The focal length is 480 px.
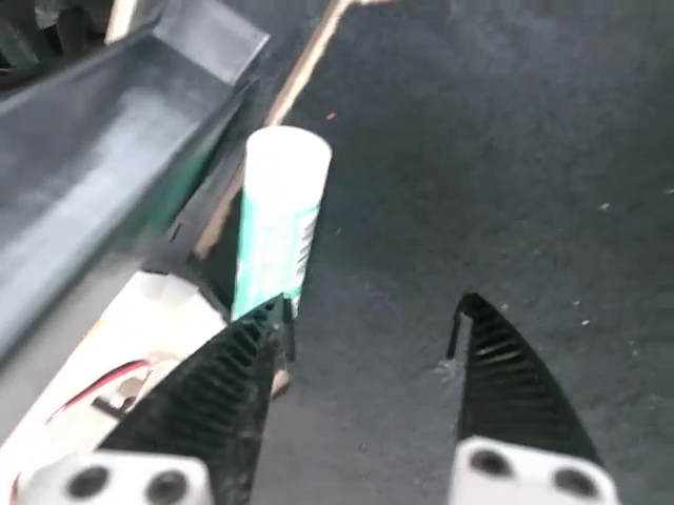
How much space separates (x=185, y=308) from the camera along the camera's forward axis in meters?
0.173

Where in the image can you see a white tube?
[276,221]

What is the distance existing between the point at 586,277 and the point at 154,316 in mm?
144

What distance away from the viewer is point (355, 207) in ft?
0.455

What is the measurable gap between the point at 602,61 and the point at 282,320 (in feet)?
0.320

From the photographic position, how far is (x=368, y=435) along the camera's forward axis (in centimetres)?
20.9

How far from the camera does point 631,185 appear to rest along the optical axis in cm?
12.1

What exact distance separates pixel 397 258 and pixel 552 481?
83 mm

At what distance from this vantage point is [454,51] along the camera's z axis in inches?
4.31

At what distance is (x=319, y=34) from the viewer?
11.3 cm

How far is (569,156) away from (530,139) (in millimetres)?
11

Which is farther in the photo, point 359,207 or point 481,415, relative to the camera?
point 359,207

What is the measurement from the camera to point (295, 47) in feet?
0.378

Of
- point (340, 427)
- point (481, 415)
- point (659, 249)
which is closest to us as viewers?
point (481, 415)

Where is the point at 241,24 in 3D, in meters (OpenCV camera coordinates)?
(-0.021, -0.052, 0.112)

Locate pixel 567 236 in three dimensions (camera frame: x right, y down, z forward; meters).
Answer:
(0.065, -0.003, 0.133)

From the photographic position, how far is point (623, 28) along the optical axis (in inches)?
3.97

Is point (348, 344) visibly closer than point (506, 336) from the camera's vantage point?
No
